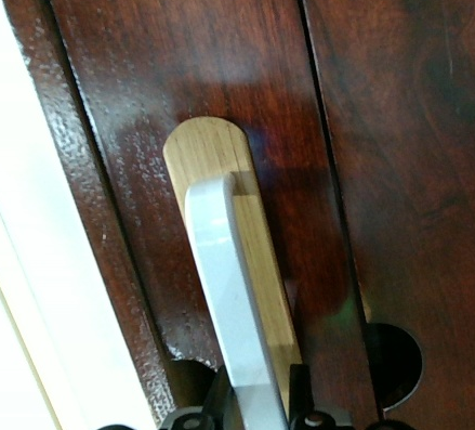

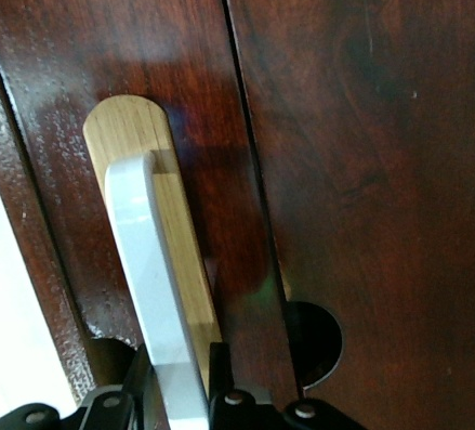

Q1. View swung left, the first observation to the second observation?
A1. no

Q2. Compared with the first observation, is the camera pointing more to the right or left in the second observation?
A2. right

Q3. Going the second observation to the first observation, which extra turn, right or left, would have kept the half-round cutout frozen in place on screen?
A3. right

